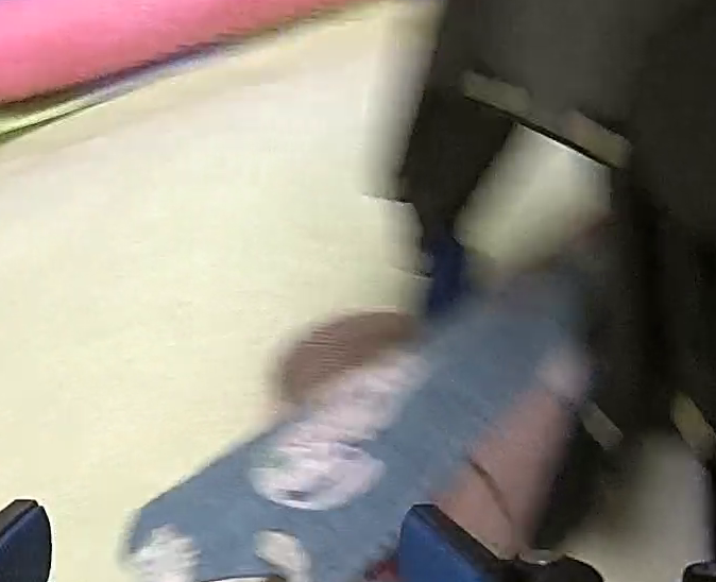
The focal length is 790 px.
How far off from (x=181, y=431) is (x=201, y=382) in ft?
0.079

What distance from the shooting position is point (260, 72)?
1.812 feet

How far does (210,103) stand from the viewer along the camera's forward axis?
540 mm

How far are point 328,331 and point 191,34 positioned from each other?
0.368m

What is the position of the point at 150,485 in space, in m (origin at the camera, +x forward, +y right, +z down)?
(0.282, -0.076, 0.072)

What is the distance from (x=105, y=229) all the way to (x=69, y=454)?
0.170 m

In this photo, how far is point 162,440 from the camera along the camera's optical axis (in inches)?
11.70

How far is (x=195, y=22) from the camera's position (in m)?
0.577

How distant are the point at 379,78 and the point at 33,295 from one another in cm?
24.5

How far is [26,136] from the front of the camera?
646 millimetres

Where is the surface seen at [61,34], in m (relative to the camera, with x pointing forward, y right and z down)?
(0.590, -0.234, -0.212)

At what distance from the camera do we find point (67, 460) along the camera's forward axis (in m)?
0.308

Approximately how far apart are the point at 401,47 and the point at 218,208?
188mm

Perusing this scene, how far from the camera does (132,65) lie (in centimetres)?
61.0

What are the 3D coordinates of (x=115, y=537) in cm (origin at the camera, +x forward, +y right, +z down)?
(26.9, -8.7, 9.0)

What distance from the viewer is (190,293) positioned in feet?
1.186

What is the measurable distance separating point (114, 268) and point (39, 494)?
144 millimetres

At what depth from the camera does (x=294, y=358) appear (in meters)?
0.306
